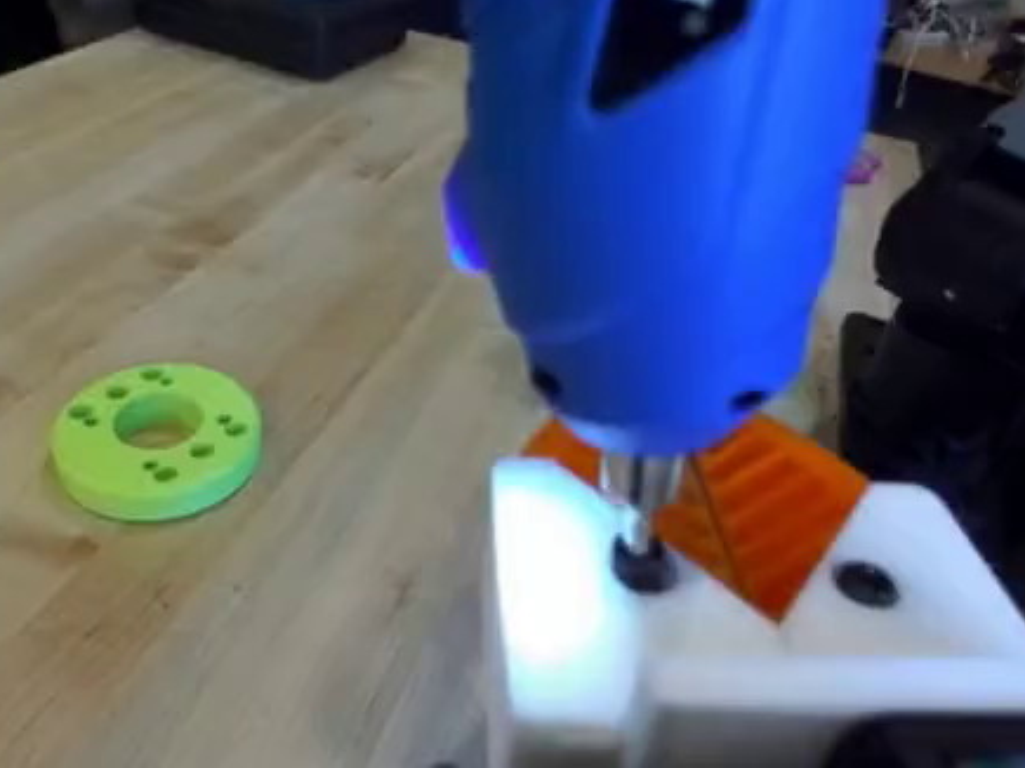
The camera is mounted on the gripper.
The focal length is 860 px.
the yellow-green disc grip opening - 0.088 metres
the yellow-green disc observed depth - 0.403 metres
